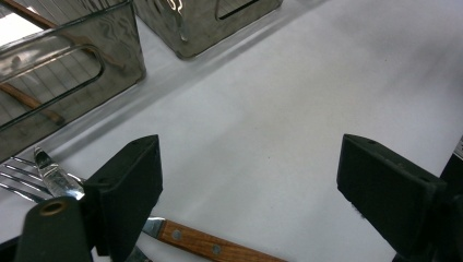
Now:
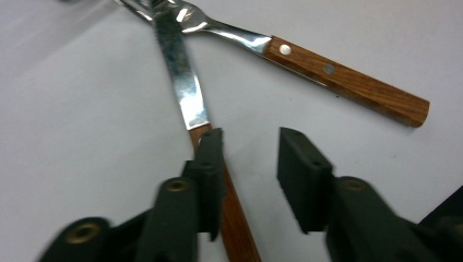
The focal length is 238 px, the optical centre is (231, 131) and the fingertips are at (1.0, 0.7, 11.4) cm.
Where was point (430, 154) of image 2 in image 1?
out of view
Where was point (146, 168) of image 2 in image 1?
out of view
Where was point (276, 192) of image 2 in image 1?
out of view
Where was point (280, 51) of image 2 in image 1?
[171, 237]
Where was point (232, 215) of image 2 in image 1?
out of view
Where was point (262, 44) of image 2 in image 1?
[157, 227]
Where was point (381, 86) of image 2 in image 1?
[261, 260]
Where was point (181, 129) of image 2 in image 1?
out of view
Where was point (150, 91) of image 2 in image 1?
out of view
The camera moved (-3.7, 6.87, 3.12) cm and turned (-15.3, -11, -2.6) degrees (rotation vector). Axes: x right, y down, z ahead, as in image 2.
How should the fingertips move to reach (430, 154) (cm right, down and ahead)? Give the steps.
Match in image 1: out of view, so can't triangulate
Estimated depth ≈ 13.7 cm
Right of the camera ≈ 11.6 cm
Down from the camera ≈ 1.4 cm
From the fingertips = (right, down, depth) − fingertips = (11.6, 1.4, 13.7) − (1.0, 0.7, 11.4) = (10.6, 0.7, 2.3) cm
Would closing now pinch that exact spot? no
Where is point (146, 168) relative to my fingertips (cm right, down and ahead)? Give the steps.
Match in image 1: out of view, so can't triangulate
Estimated depth ≈ 13.7 cm
Right of the camera = (x − centre x) × depth ÷ focal length = (146 − 231) × 13.7 ÷ 238 = -4.9 cm
Down from the camera = (y − centre y) × depth ÷ focal length = (168 − 131) × 13.7 ÷ 238 = 2.1 cm
From the fingertips = (right, down, depth) − fingertips = (-4.9, 2.1, 13.7) − (1.0, 0.7, 11.4) = (-5.9, 1.4, 2.3) cm
Would closing now pinch that exact spot? no
